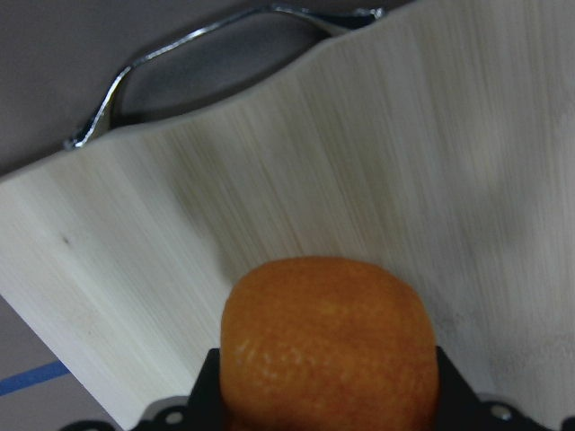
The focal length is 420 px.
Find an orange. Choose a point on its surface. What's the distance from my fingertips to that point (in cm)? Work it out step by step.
Where the fingertips would meet: at (322, 366), depth ≈ 16.0 cm
Orange: at (328, 338), depth ≈ 11.4 cm
Forward = object depth − fingertip depth = 11.4 − 16.0 = -4.6 cm
Right of the fingertips ≈ -0.2 cm
Down from the fingertips ≈ -2.4 cm
Distance = √(forward² + right² + down²) = √((-4.6)² + (-0.2)² + (-2.4)²) = 5.2 cm
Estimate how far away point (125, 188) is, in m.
0.156
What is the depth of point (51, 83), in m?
0.144
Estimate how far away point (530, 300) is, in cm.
17.9
